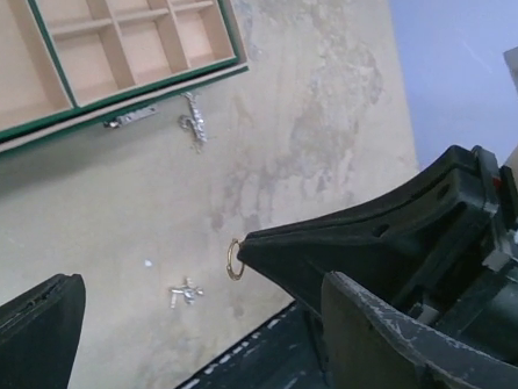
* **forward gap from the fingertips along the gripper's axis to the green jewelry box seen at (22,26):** 15.4 centimetres
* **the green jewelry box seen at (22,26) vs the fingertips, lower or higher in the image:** higher
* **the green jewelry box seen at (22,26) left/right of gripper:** left
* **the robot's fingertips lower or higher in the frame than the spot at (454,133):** lower
